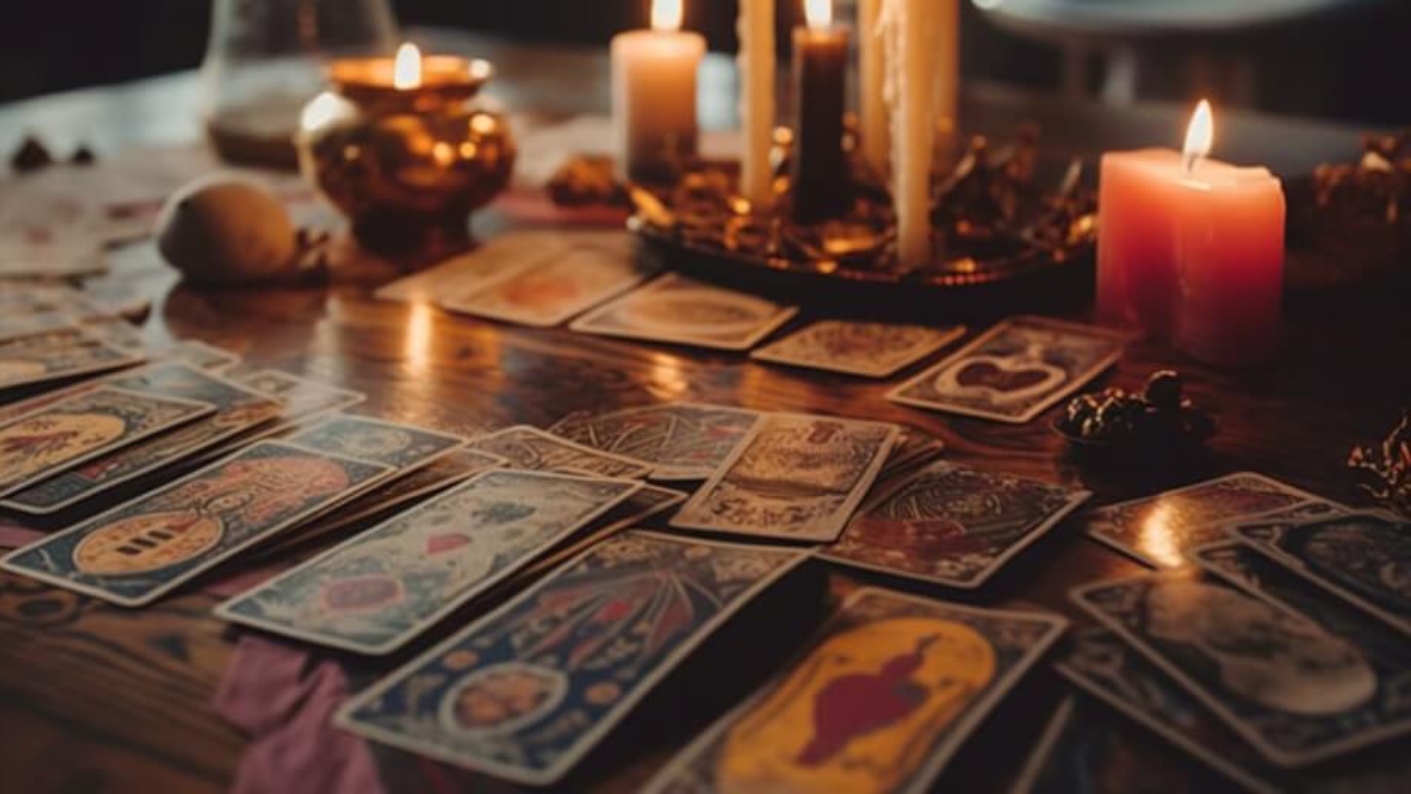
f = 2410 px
[request] Give me the range from the camera to the small dark ornament at pixel (1137,419).
(1) 99 cm
(2) 59 cm
[reply] 1
[request] What does the brass bowl at pixel (407,152) measure across?
(1) 22 cm
(2) 12 cm
(3) 4 cm
(4) 7 cm
[reply] 2
[request] Measure the straight-line distance from the candle holder at pixel (859,245) to the lit pink candle at pixel (1193,248).
(1) 18 cm
(2) 10 cm
(3) 33 cm
[reply] 1
[request] Tell me how long the small dark ornament at pixel (1137,419) is, end to end.
(1) 4 cm
(2) 7 cm
[reply] 2
